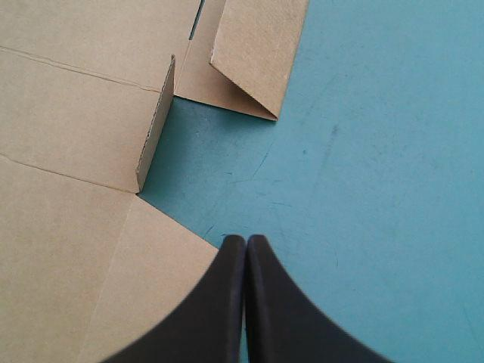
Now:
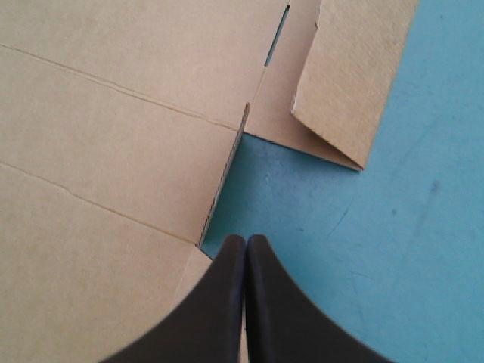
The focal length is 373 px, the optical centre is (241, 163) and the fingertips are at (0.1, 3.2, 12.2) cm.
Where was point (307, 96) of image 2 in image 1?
[223, 50]
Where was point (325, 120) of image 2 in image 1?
[240, 72]
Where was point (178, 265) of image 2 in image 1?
[121, 213]
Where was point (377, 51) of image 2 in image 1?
[280, 21]
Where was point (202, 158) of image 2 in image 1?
[137, 119]
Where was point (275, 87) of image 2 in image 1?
[200, 56]
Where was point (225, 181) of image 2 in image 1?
[160, 138]
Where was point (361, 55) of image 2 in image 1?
[266, 22]
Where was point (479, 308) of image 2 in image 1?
[375, 219]
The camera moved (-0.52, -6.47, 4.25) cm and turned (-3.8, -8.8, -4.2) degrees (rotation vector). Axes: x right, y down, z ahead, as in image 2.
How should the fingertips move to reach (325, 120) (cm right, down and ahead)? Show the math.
In image 1: (240, 72)
Lens distortion: small
Corrected for the turn = (240, 72) rotated by (3.8, 8.8, 4.2) degrees = (306, 46)
Parallax in y = 46 - 120 = -74 px
Pixels from centre = 46 - 163 = -117 px
Depth = (focal length * move down - pixels from centre * move ahead) / parallax = (373 * (-6.47) - (-117) * 4.25) / (-74) = (-2413.31 - (-497.25)) / (-74) = -1916.06 / (-74) = 25.9 cm
Right of the camera = (x - centre x) * depth / focal length = (325 - 241) * 25.9 / 373 = 5.8 cm
Down from the camera = (y - centre y) * depth / focal length = (120 - 163) * 25.9 / 373 = -3.0 cm
Offset = (right, down, depth) - fingertips = (5.8, -3.0, 25.9) - (0.1, 3.2, 12.2) = (5.7, -6.2, 13.7) cm
If I closed now, would that point be between the fingertips? no
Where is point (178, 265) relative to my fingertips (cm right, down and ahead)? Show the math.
In image 1: (121, 213)
Lens distortion: small
Corrected for the turn = (121, 213) rotated by (3.8, 8.8, 4.2) degrees = (180, 180)
Parallax in y = 180 - 265 = -85 px
Pixels from centre = 180 - 163 = 17 px
Depth = (focal length * move down - pixels from centre * move ahead) / parallax = (373 * (-6.47) - 17 * 4.25) / (-85) = (-2413.31 - 72.25) / (-85) = -2485.56 / (-85) = 29.2 cm
Right of the camera = (x - centre x) * depth / focal length = (178 - 241) * 29.2 / 373 = -4.9 cm
Down from the camera = (y - centre y) * depth / focal length = (265 - 163) * 29.2 / 373 = 8.0 cm
Offset = (right, down, depth) - fingertips = (-4.9, 8.0, 29.2) - (0.1, 3.2, 12.2) = (-5.0, 4.8, 17.0) cm
If I closed now, would that point be between the fingertips? no
